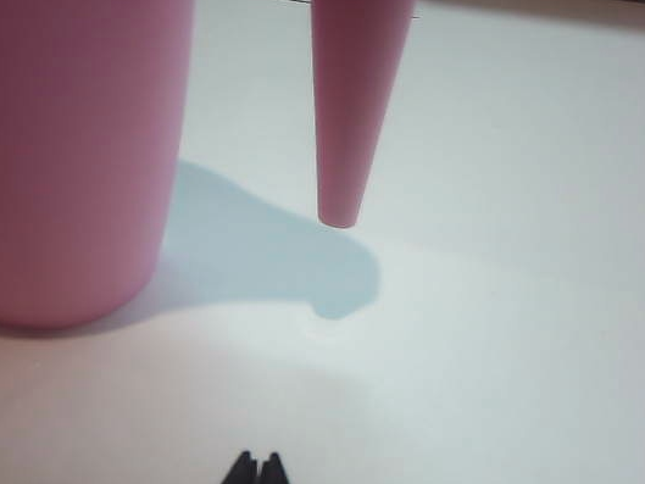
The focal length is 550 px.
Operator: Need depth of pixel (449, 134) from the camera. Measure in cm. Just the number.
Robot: 34.7
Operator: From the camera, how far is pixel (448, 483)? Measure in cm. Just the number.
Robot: 16.9
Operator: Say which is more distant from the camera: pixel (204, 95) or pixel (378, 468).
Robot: pixel (204, 95)
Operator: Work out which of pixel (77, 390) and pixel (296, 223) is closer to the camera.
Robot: pixel (77, 390)
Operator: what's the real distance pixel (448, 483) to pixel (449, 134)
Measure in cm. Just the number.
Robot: 23.0
